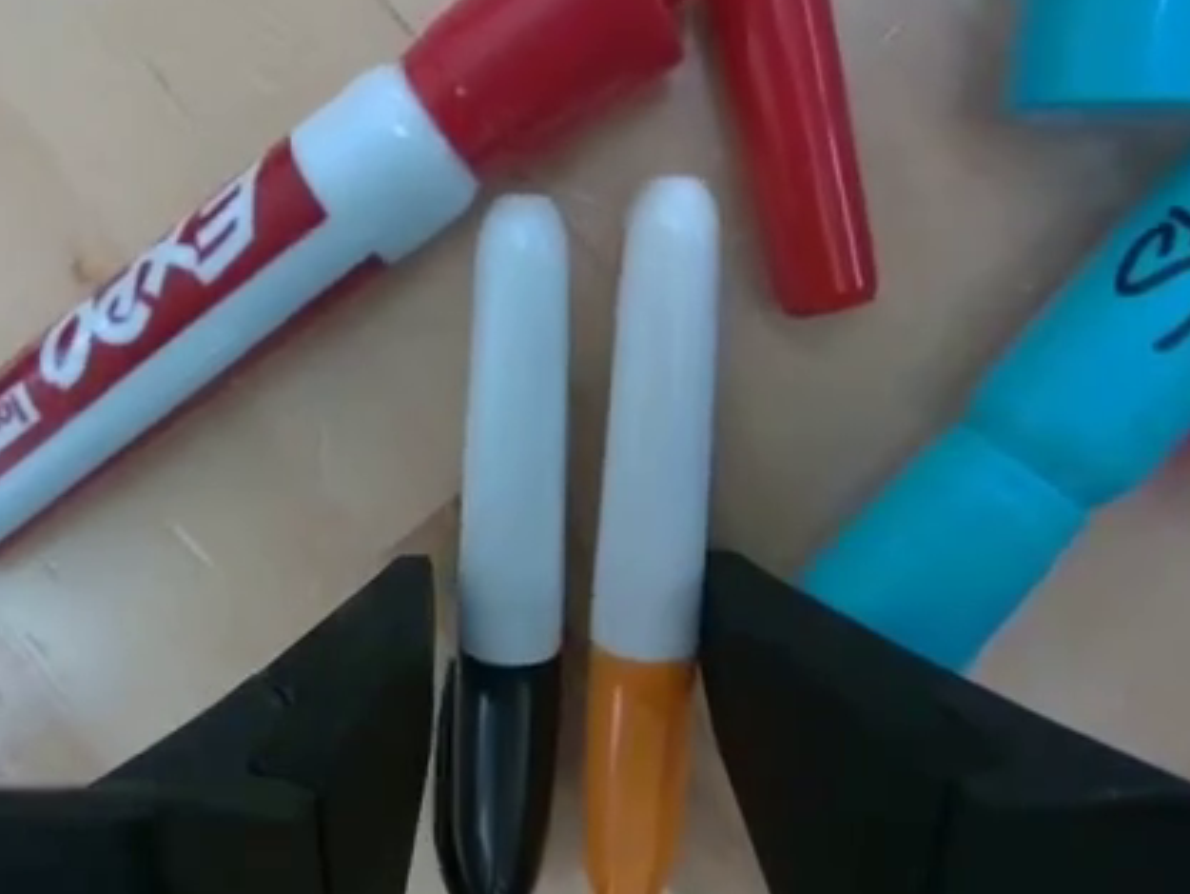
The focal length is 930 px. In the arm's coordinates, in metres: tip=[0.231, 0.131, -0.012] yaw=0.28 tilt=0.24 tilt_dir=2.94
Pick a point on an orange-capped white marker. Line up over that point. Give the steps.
Orange-capped white marker: pixel (660, 418)
Where the gripper would land: (565, 584)
Gap right in the image ≈ 0.010 m
Gap up in the image ≈ 0.023 m
Image right, in the arm's axes = (cos(yaw), sin(yaw)) = (cos(0.28), sin(0.28)) = (0.961, 0.276)
Image up, in the arm's axes = (-sin(yaw), cos(yaw)) = (-0.276, 0.961)
Move = gap right · image right + gap up · image up = 0.010 · (0.961, 0.276) + 0.023 · (-0.276, 0.961) = (0.003, 0.025) m
Goal = tip + move = (0.231, 0.131) + (0.003, 0.025) = (0.234, 0.156) m
Length of the move = √(0.003² + 0.025²) = 0.025 m
Lined up before moving (within 0.02 m)? 0.025 ≥ 0.02, so no
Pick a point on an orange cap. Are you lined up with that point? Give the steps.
Orange cap: pixel (634, 784)
Where the gripper would land: (565, 584)
Gap right in the image ≈ 0.010 m
Gap up in the image ≈ -0.017 m
Image right, in the arm's axes = (cos(yaw), sin(yaw)) = (cos(0.28), sin(0.28)) = (0.961, 0.276)
Image up, in the arm's axes = (-sin(yaw), cos(yaw)) = (-0.276, 0.961)
Move = gap right · image right + gap up · image up = 0.010 · (0.961, 0.276) + (-0.017) · (-0.276, 0.961) = (0.014, -0.014) m
Goal = tip + move = (0.231, 0.131) + (0.014, -0.014) = (0.245, 0.117) m
Length of the move = √(0.014² + (-0.014)²) = 0.01980 m
Lined up (within 0.02 m)? 0.01980 < 0.02, so yes
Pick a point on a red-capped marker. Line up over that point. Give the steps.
Red-capped marker: pixel (806, 192)
Where the gripper would land: (565, 584)
Gap right in the image ≈ 0.022 m
Gap up in the image ≈ 0.046 m
Image right, in the arm's axes = (cos(yaw), sin(yaw)) = (cos(0.28), sin(0.28)) = (0.961, 0.276)
Image up, in the arm's axes = (-sin(yaw), cos(yaw)) = (-0.276, 0.961)
Move = gap right · image right + gap up · image up = 0.022 · (0.961, 0.276) + 0.046 · (-0.276, 0.961) = (0.008, 0.050) m
Goal = tip + move = (0.231, 0.131) + (0.008, 0.050) = (0.239, 0.181) m
Length of the move = √(0.008² + 0.050²) = 0.051 m
Lined up before moving (within 0.02 m)? 0.051 ≥ 0.02, so no
